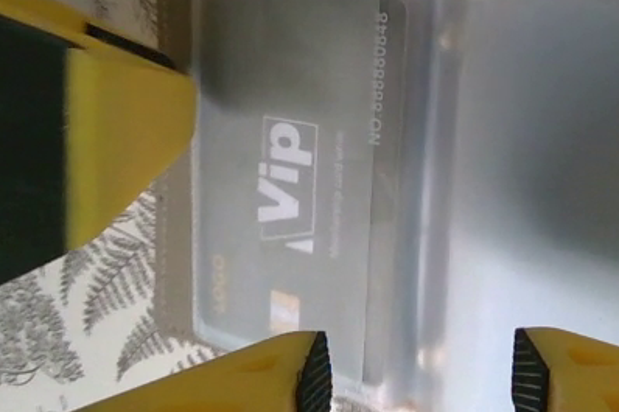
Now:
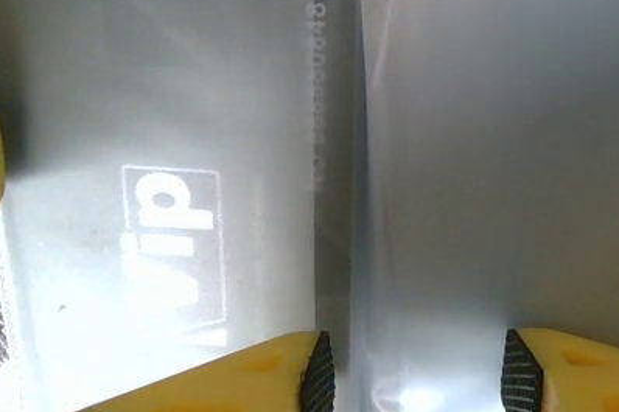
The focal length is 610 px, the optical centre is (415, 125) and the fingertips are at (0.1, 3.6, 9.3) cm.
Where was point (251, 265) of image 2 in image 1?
[332, 193]
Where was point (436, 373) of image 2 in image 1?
[473, 304]
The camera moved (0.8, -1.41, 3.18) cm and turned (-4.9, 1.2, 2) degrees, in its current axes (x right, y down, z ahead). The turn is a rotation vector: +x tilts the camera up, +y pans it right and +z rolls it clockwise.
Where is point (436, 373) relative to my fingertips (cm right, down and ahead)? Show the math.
Same point in image 1: (473, 304)
Lens distortion: small
Corrected for the turn = (473, 304) rotated by (4.9, -1.2, -2) degrees = (464, 246)
Parallax in y = 246 - 373 = -127 px
Pixels from centre = 246 - 125 = 121 px
Depth = (focal length * move down - pixels from centre * move ahead) / parallax = (610 * (-1.41) - 121 * 3.18) / (-127) = (-860.1 - 384.78) / (-127) = -1244.88 / (-127) = 9.8 cm
Right of the camera = (x - centre x) * depth / focal length = (436 - 415) * 9.8 / 610 = 0.3 cm
Down from the camera = (y - centre y) * depth / focal length = (373 - 125) * 9.8 / 610 = 4.0 cm
From the fingertips = (right, down, depth) - fingertips = (0.3, 4.0, 9.8) - (0.1, 3.6, 9.3) = (0.2, 0.4, 0.5) cm
If I closed now, would that point be between the fingertips? yes
